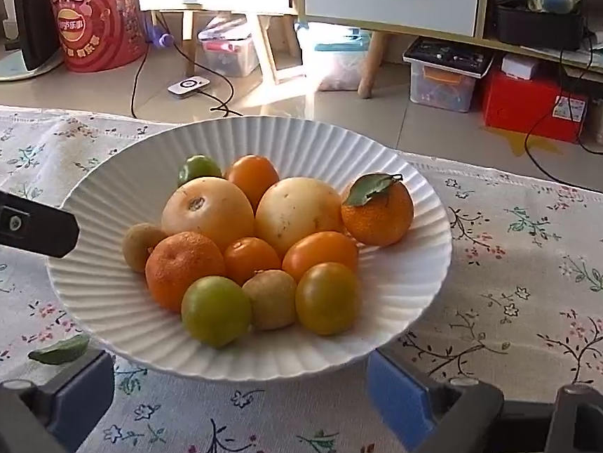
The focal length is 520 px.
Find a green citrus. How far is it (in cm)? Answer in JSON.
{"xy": [216, 310], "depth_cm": 21.3}
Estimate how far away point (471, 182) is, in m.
0.349
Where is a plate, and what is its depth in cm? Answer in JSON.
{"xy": [421, 266], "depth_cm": 24.2}
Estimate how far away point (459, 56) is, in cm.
98.3
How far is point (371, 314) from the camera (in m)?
0.226
